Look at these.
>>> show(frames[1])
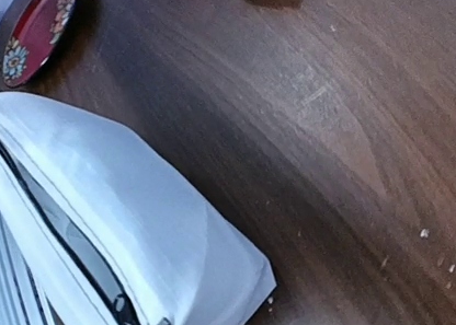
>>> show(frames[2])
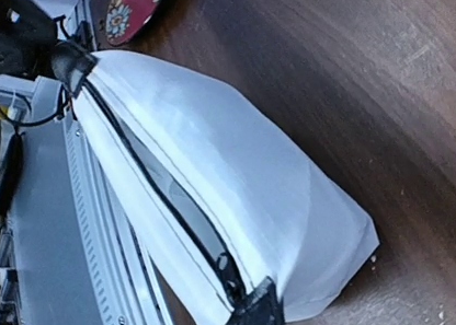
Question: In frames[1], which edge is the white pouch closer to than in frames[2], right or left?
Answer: left

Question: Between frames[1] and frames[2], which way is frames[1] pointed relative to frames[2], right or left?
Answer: right

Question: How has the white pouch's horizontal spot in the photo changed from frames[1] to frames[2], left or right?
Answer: right

